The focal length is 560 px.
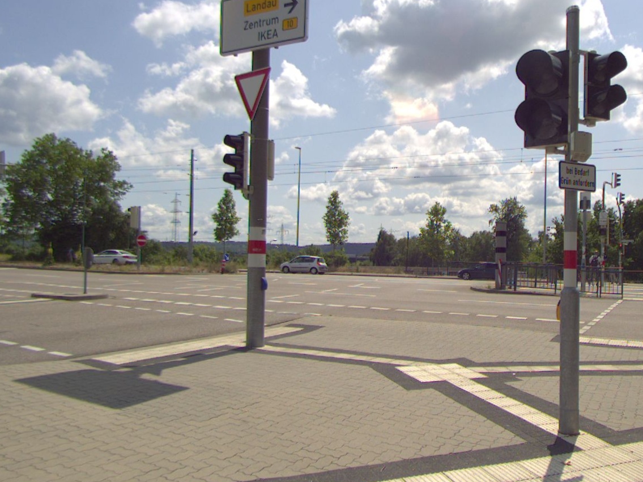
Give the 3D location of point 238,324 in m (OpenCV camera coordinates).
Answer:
(-1.56, 1.56, 11.10)

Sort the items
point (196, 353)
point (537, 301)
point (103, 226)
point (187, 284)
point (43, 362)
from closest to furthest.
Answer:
point (43, 362)
point (196, 353)
point (537, 301)
point (187, 284)
point (103, 226)

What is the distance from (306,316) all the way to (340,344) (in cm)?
295

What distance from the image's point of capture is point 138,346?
28.4 ft

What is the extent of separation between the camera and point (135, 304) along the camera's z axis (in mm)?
14205

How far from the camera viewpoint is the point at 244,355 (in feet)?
25.4

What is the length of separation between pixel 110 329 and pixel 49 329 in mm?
964

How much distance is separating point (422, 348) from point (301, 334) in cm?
240

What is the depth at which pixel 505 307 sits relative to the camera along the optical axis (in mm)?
13411

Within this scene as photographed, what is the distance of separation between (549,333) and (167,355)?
6182mm

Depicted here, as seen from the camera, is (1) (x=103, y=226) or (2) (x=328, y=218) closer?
(2) (x=328, y=218)

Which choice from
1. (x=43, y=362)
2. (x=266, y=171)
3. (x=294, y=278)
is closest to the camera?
(x=43, y=362)

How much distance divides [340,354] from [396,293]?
9735 mm

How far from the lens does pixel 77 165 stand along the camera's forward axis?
71187 mm

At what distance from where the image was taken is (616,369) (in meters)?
6.63

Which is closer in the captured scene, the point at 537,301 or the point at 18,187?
the point at 537,301

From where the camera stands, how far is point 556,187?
450 centimetres

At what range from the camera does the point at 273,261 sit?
198 ft

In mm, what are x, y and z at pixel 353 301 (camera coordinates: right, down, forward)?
(880, 1563, 14902)

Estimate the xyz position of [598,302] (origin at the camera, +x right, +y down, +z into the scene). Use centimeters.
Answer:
(767, 163, 1448)

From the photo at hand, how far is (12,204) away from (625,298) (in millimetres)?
71320

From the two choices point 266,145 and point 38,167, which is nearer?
point 266,145

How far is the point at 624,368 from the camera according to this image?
6687mm
